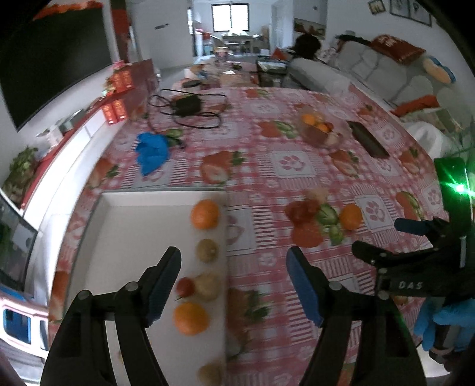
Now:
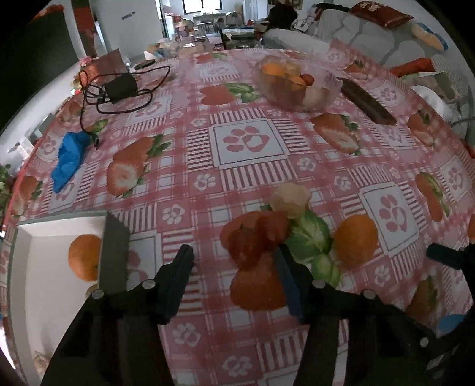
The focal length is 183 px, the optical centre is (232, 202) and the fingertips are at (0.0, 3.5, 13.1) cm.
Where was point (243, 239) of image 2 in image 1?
[298, 210]
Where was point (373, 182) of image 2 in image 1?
[363, 193]
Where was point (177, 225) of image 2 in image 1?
[259, 203]
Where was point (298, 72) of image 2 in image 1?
[323, 120]
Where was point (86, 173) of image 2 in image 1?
[176, 166]
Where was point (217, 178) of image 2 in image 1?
[278, 182]
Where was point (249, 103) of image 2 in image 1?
[291, 139]
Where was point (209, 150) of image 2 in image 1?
[271, 167]
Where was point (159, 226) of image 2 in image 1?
[248, 203]
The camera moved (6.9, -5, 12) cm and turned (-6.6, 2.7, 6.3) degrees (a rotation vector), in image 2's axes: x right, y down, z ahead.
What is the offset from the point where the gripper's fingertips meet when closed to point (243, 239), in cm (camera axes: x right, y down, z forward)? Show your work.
Same point in image 1: (298, 210)
Lens distortion: small
With the camera's turn undone = (298, 210) rotated by (6.6, -2.7, -6.3) degrees = (288, 182)
Disparity in y = 182 − 239 = -57 px
Pixels from centre = 182 − 202 = -20 px
Depth = (focal length × move down − pixels from centre × move ahead) / disparity = (183 × (-5) − (-20) × 12) / (-57) = (-915 − (-240)) / (-57) = -675 / (-57) = 11.8 cm
Right of the camera = (x − centre x) × depth / focal length = (243 − 232) × 11.8 / 183 = 0.7 cm
Down from the camera = (y − centre y) × depth / focal length = (239 − 202) × 11.8 / 183 = 2.4 cm
Offset = (right, down, depth) − fingertips = (0.7, 2.4, 11.8) − (0.0, 3.5, 13.1) = (0.7, -1.1, -1.3) cm
Would closing now pinch that exact spot? maybe
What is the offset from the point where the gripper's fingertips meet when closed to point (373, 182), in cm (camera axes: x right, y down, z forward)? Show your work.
Same point in image 1: (363, 193)
Lens distortion: too large to triangulate
Estimated depth ≈ 15.0 cm
Right of the camera ≈ 14.8 cm
Down from the camera ≈ -2.2 cm
Offset = (right, down, depth) − fingertips = (14.8, -2.2, 15.0) − (0.0, 3.5, 13.1) = (14.8, -5.7, 1.9) cm
Would closing now pinch that exact spot? no
